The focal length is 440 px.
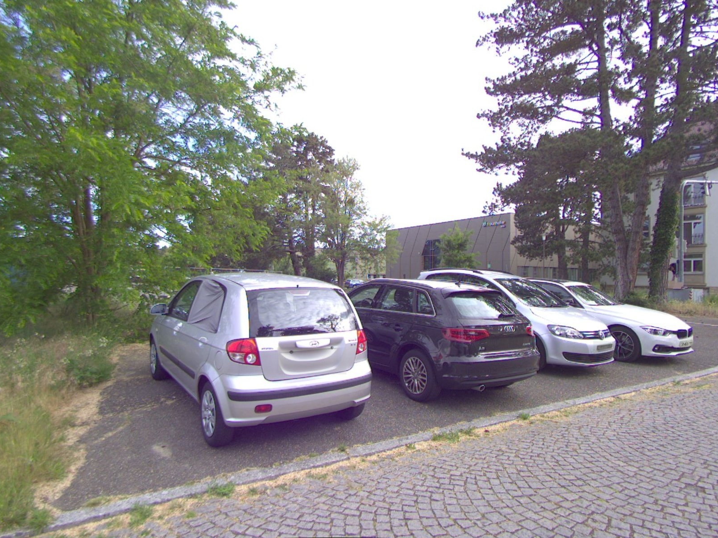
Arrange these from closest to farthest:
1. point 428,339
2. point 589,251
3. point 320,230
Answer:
1. point 428,339
2. point 589,251
3. point 320,230

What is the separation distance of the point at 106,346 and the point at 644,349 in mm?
9363

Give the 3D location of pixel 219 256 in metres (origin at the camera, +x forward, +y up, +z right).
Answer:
(11.69, 0.31, -3.74)

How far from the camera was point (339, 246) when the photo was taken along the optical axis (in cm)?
5052

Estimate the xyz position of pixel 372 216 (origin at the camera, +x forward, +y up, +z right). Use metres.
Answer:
(48.21, 5.45, 1.40)

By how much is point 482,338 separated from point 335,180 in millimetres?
41678

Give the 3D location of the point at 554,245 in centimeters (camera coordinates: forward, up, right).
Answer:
(4460, 224, 1929)

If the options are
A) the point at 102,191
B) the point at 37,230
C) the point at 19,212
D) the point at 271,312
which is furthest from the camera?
the point at 19,212

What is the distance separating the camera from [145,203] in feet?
22.1

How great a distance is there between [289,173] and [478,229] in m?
57.2

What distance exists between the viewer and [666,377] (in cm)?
736

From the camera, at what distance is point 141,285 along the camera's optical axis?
7784mm

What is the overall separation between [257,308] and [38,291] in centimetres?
541

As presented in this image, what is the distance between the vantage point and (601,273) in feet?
164

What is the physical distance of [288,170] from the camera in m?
10.5

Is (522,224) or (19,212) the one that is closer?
(19,212)

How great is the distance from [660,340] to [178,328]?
832 cm

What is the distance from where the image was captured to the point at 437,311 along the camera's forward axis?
17.5 ft

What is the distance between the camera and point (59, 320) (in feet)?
28.4

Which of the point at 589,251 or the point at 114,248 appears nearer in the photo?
the point at 114,248

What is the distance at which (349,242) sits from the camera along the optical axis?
45651 millimetres

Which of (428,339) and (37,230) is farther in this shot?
(37,230)

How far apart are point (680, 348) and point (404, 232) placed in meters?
70.1
